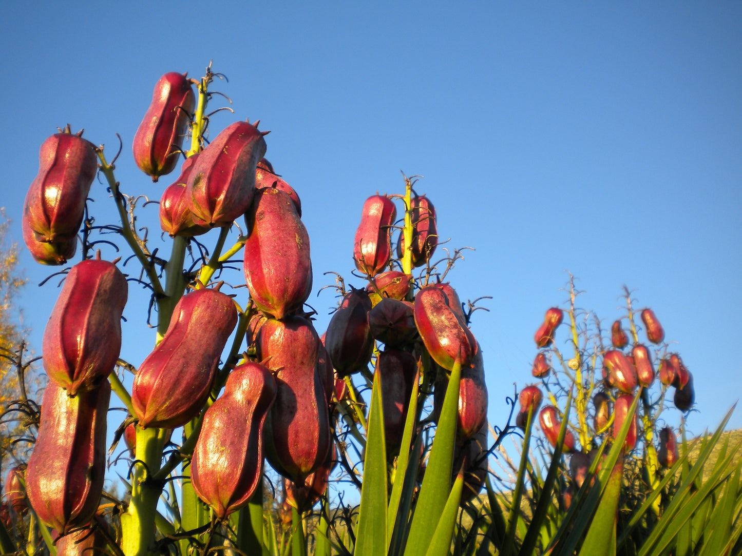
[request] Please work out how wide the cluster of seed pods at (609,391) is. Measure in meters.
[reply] Something like 0.223 meters.
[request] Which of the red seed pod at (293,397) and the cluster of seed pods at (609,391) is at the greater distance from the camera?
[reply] It's the cluster of seed pods.
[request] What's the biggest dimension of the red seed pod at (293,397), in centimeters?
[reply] It's 6.0 centimeters long.
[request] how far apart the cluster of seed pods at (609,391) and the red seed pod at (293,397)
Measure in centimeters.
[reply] Roughly 91.9 centimeters.
